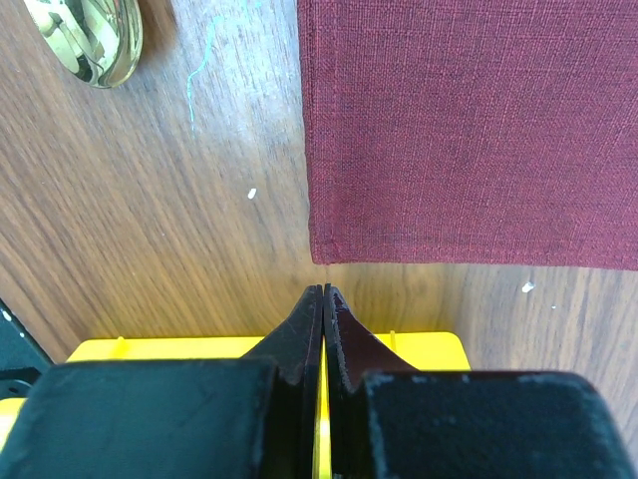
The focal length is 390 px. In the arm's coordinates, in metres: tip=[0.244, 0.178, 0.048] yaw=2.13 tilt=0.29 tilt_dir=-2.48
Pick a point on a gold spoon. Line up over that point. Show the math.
Gold spoon: pixel (94, 35)
Spot straight below the gripper: (326, 240)
Error right in the image: about -0.073 m
Error up in the image: about 0.086 m
Image right, in the arm's axes = (cos(yaw), sin(yaw)) = (cos(2.13), sin(2.13)) = (-0.531, 0.848)
Image up, in the arm's axes = (-sin(yaw), cos(yaw)) = (-0.848, -0.531)
Move = error right * image right + error up * image up = -0.073 * (-0.531, 0.848) + 0.086 * (-0.848, -0.531) = (-0.034, -0.108) m
Target = tip + move = (0.244, 0.178) + (-0.034, -0.108) = (0.210, 0.070) m
Distance to move = sqrt((-0.034)^2 + (-0.108)^2) = 0.113 m
Lined up already (within 0.02 m)? 0.113 >= 0.02, so no
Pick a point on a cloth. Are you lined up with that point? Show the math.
Cloth: pixel (473, 127)
Spot straight below the gripper: (326, 240)
Error right in the image: about 0.056 m
Error up in the image: about 0.053 m
Image right, in the arm's axes = (cos(yaw), sin(yaw)) = (cos(2.13), sin(2.13)) = (-0.531, 0.848)
Image up, in the arm's axes = (-sin(yaw), cos(yaw)) = (-0.848, -0.531)
Move = error right * image right + error up * image up = 0.056 * (-0.531, 0.848) + 0.053 * (-0.848, -0.531) = (-0.075, 0.019) m
Target = tip + move = (0.244, 0.178) + (-0.075, 0.019) = (0.169, 0.197) m
Distance to move = sqrt((-0.075)^2 + 0.019^2) = 0.077 m
Lined up (within 0.02 m)? 0.077 >= 0.02, so no
